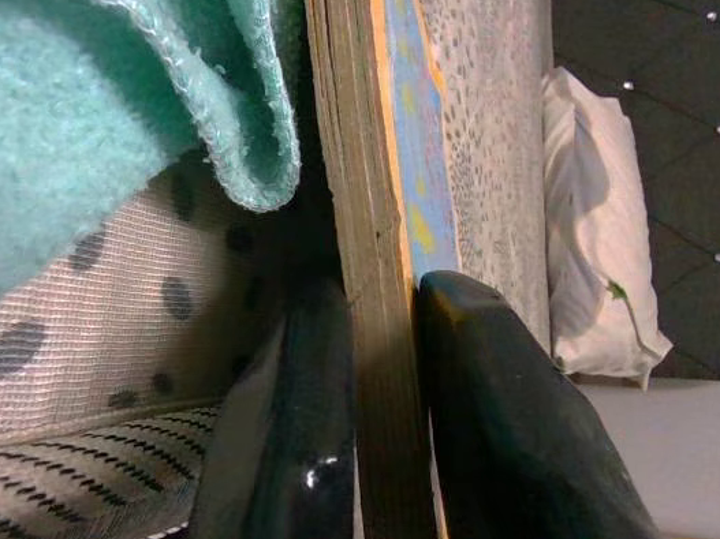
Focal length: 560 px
distance camera the point at (222, 285)
(in cm) Approximately 10.8 centimetres
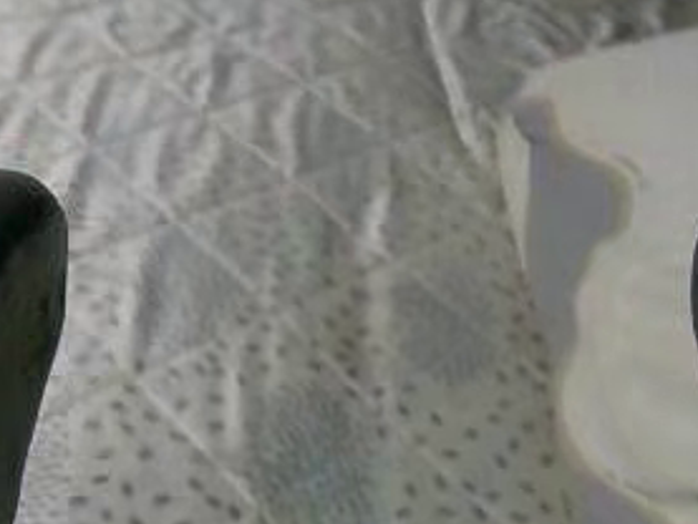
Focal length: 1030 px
distance camera the point at (674, 381)
(in cm) Approximately 42.1 centimetres
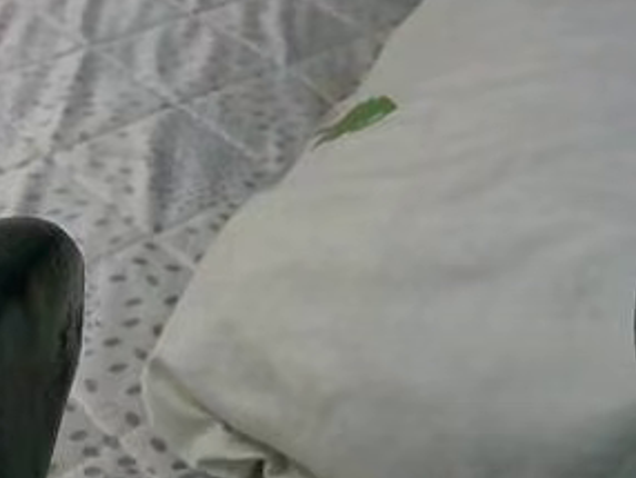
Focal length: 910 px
distance camera the point at (552, 210)
(in cm) Approximately 31.7 centimetres
